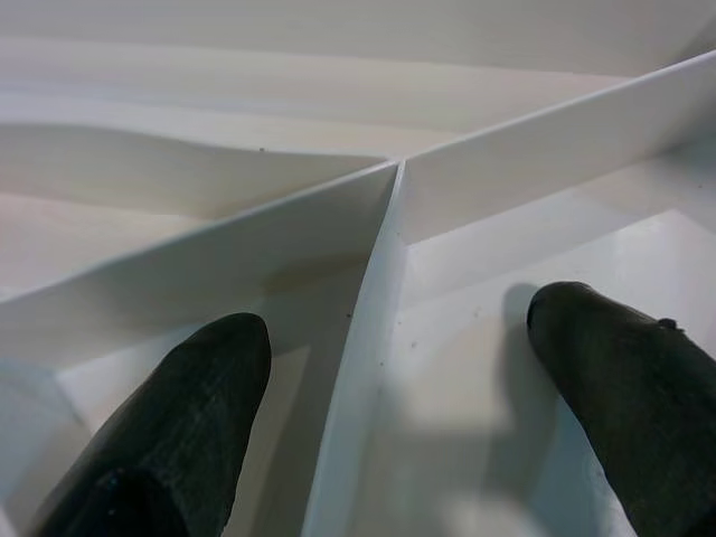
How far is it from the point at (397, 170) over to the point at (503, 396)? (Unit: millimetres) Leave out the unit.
55
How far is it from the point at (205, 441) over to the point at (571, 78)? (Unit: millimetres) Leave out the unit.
140
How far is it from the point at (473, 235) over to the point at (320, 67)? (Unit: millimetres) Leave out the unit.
86
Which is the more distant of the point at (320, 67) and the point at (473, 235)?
point at (320, 67)
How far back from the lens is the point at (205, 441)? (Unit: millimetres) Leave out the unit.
64
